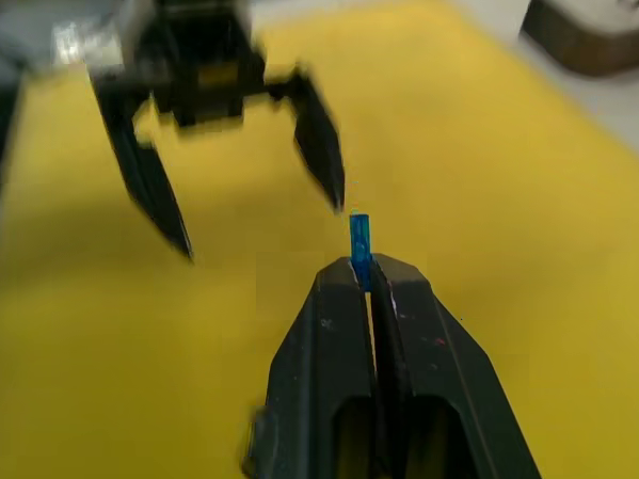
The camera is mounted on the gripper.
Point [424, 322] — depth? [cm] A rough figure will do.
That's 7 centimeters.
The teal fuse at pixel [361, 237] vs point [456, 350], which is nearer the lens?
That would be point [456, 350].
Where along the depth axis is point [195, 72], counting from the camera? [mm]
Estimated at 184 millimeters.
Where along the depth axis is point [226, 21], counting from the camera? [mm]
It's about 184 millimeters away.
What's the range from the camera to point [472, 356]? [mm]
I'd estimate 65 millimeters.
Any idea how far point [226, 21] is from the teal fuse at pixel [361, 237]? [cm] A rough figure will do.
Best guess: 14 centimeters.
